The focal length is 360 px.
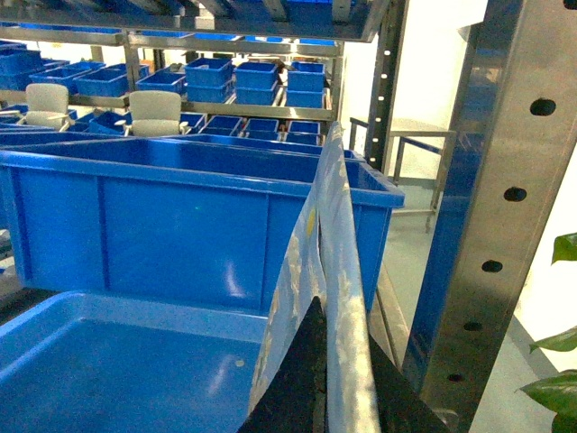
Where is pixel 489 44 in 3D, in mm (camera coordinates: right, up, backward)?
(108, 102, -205)

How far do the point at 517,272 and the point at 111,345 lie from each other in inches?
15.19

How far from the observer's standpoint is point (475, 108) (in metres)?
0.22

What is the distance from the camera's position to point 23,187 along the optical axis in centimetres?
39.4

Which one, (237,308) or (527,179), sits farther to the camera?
(237,308)

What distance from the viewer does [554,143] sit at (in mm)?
199

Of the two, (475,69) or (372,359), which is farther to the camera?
(475,69)

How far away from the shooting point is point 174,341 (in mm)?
401

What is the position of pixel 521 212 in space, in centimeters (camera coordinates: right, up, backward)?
(13.4, 0.7, -21.8)

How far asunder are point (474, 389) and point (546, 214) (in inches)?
5.83

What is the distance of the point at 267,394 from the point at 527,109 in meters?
0.20

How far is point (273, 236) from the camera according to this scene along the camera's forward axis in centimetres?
39.0

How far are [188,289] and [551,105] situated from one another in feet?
1.23

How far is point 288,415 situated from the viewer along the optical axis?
6.1cm

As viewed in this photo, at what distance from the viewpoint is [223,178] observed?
37.4cm

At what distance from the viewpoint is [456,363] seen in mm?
271

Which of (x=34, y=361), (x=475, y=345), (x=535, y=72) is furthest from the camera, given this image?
(x=34, y=361)

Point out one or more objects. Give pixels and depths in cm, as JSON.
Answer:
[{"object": "blue tray", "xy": [109, 362], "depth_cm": 35.9}]
